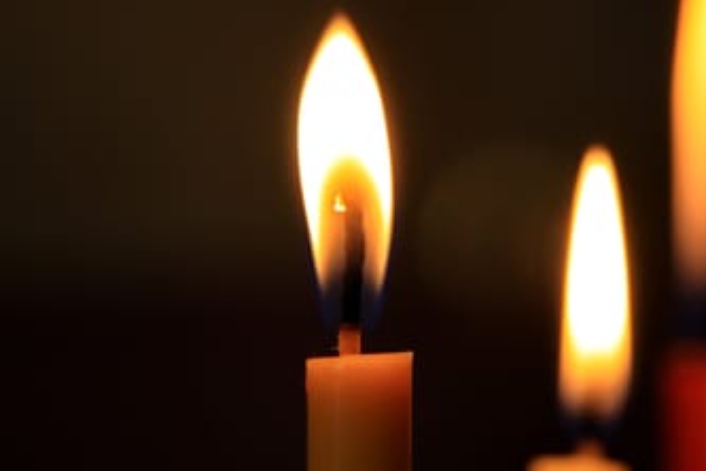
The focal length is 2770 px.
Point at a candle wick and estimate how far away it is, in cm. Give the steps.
Pixel: (350, 276)
Edge pixels: (350, 353), (353, 200)
Span in the image = √((353 - 350)² + (353 - 200)²) = 153 px
Real span ≈ 1.7 cm
Depth = focal length · real span / span in the image = 2770 · 1.7 / 153 = 30.8 cm
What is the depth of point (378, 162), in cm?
33.1
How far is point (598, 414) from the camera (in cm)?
32.8
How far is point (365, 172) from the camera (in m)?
0.327
